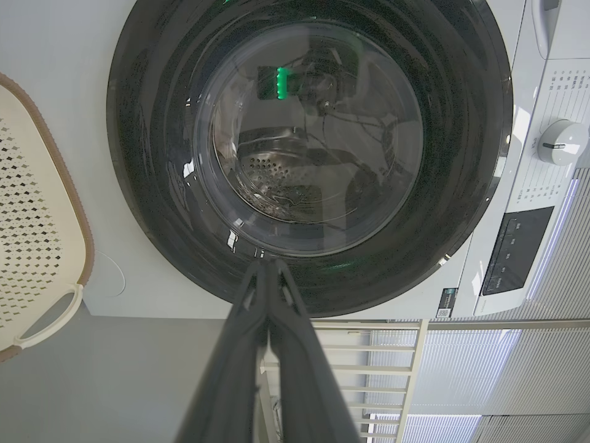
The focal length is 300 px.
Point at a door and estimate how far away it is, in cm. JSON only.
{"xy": [148, 154], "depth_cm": 35.9}
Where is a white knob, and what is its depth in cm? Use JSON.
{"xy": [559, 143], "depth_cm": 31.2}
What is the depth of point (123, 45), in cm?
30.8
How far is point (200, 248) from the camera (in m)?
0.407
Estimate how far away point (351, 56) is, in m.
0.339
